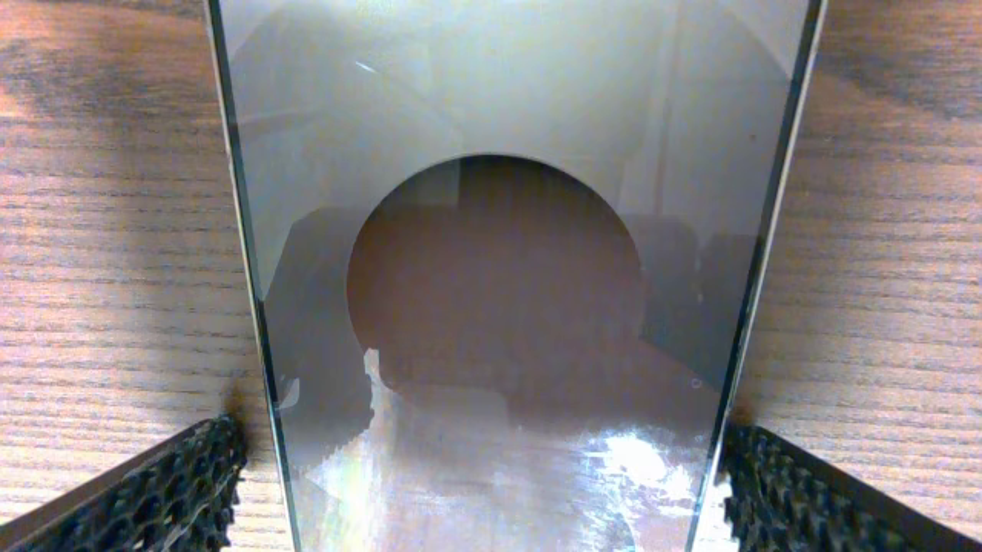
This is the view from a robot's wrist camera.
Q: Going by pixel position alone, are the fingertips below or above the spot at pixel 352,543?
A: In the camera image, the fingertips are above the spot at pixel 352,543.
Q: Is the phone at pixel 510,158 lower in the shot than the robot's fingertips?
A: No.
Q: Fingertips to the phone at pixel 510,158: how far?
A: Close to 0.056 m.
